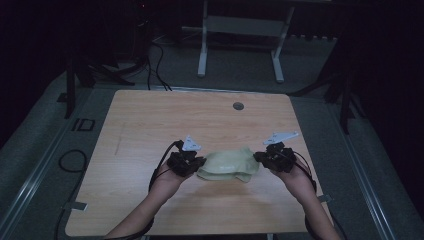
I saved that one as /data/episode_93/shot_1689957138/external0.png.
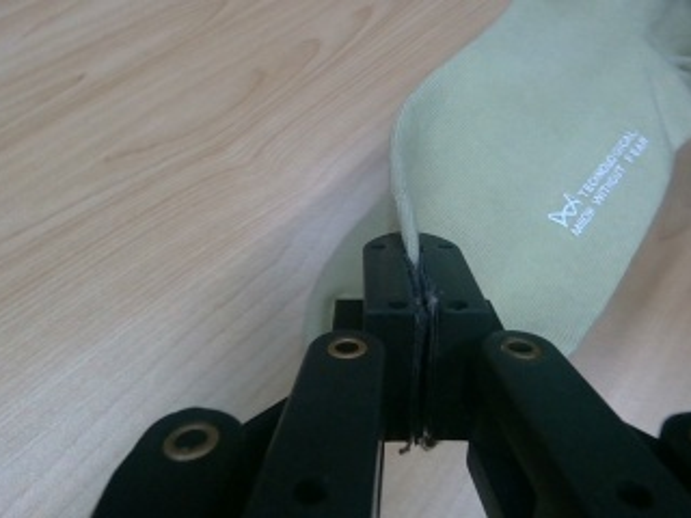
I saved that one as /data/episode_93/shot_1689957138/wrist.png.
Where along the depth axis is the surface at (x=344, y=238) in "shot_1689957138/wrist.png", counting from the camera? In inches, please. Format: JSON {"estimate_in": 8.6}
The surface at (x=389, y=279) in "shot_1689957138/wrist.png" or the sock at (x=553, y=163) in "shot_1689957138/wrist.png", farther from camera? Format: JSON {"estimate": "sock at (x=553, y=163) in \"shot_1689957138/wrist.png\""}
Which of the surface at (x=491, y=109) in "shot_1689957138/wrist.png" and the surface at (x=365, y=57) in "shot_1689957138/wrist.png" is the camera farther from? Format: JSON {"estimate": "surface at (x=365, y=57) in \"shot_1689957138/wrist.png\""}
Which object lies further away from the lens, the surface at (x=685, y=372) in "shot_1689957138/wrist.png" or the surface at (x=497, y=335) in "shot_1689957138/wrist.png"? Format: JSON {"estimate": "surface at (x=685, y=372) in \"shot_1689957138/wrist.png\""}
